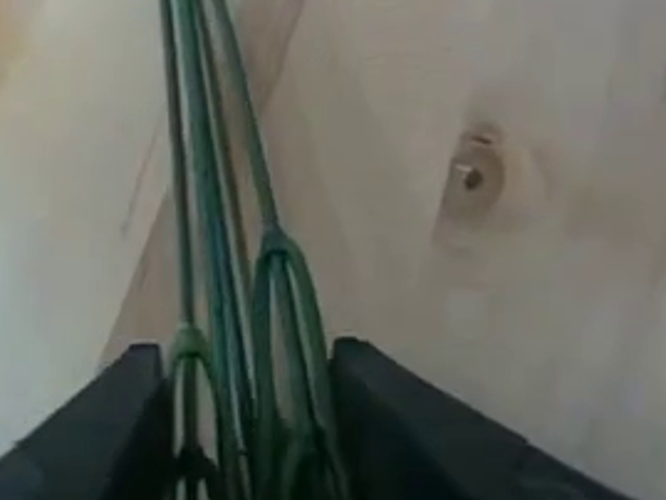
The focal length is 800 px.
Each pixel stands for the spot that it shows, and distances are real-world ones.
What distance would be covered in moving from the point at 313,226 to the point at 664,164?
48mm

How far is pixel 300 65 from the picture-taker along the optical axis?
0.445 feet

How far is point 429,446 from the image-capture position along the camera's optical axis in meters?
0.078

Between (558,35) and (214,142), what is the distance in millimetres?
55

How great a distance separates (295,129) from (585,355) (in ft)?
0.178

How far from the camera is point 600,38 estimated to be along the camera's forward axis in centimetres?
12.6

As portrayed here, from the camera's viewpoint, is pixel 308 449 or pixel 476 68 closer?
pixel 308 449

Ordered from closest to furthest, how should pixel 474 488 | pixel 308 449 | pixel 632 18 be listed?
1. pixel 474 488
2. pixel 308 449
3. pixel 632 18

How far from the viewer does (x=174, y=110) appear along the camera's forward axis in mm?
137

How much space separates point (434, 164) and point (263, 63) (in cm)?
3.6

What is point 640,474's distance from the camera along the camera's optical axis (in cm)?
10.2

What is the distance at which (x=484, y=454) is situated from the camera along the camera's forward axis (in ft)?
0.253

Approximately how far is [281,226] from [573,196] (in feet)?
0.134

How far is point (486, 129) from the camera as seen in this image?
124mm

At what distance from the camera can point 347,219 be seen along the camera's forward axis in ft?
0.403

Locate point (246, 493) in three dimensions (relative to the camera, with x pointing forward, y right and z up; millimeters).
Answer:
(106, -12, -32)

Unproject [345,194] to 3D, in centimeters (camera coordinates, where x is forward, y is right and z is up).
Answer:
(12.5, 0.1, 0.9)

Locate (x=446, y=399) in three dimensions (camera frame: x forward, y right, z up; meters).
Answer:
(0.091, 0.012, -0.016)

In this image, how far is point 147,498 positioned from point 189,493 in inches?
0.88

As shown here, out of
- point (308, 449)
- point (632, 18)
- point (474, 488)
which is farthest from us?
point (632, 18)

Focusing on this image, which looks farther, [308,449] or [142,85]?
[142,85]

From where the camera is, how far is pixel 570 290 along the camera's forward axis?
11.2 centimetres

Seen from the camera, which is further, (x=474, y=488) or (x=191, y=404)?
(x=191, y=404)
